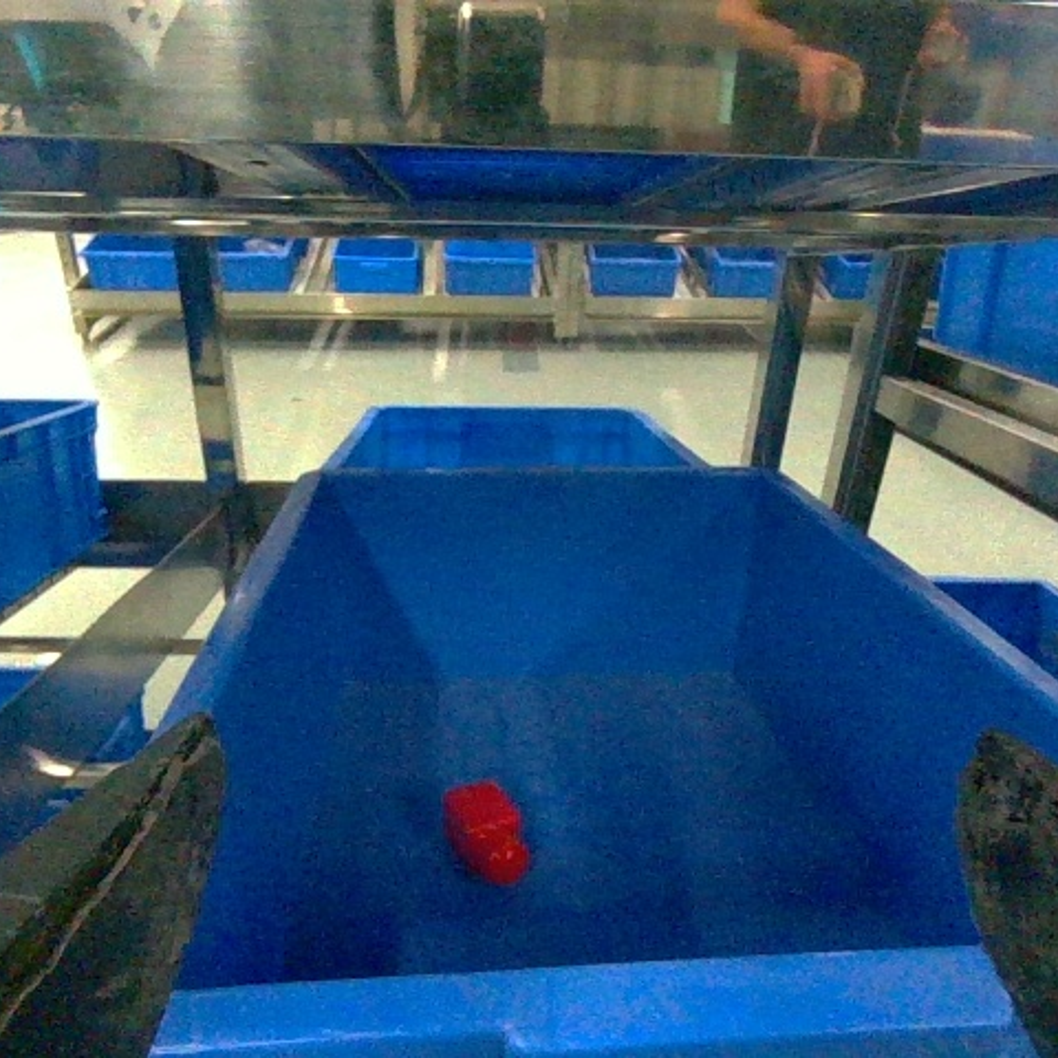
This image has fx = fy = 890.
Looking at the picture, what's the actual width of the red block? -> 4.5 cm.
